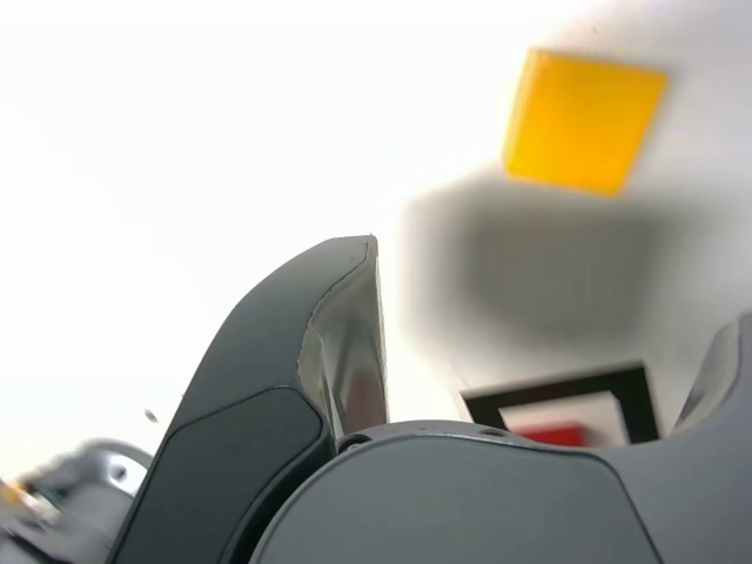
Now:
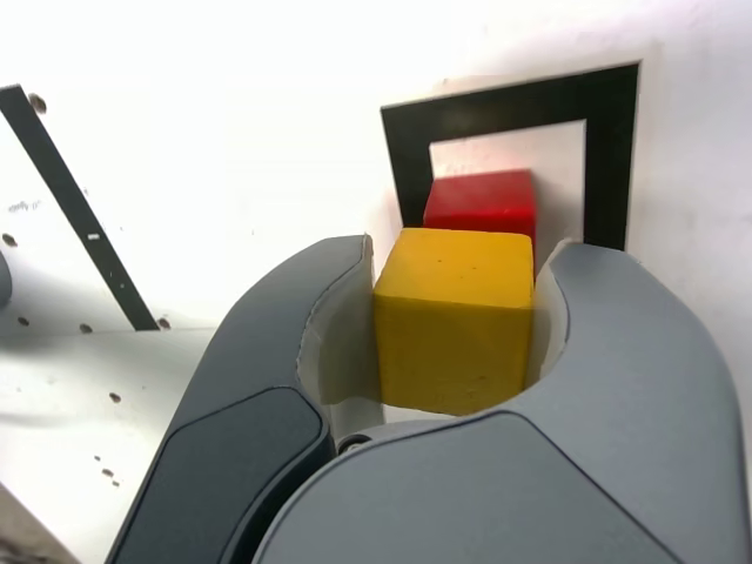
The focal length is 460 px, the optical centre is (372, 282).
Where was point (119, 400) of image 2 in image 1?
out of view
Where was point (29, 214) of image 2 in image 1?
hidden
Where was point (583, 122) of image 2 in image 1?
[608, 391]
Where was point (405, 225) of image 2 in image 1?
hidden
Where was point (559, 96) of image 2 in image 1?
[589, 381]
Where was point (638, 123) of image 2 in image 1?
[650, 392]
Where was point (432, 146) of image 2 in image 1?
[501, 409]
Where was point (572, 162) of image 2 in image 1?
[607, 415]
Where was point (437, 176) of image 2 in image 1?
[508, 424]
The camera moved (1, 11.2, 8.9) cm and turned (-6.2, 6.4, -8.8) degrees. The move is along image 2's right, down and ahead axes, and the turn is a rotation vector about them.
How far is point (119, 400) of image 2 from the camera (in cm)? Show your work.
Same point in image 1: out of view, so can't triangulate
Estimated depth ≈ 34.4 cm
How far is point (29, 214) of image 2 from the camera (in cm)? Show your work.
Same point in image 1: hidden, so can't triangulate
Estimated depth ≈ 26.1 cm
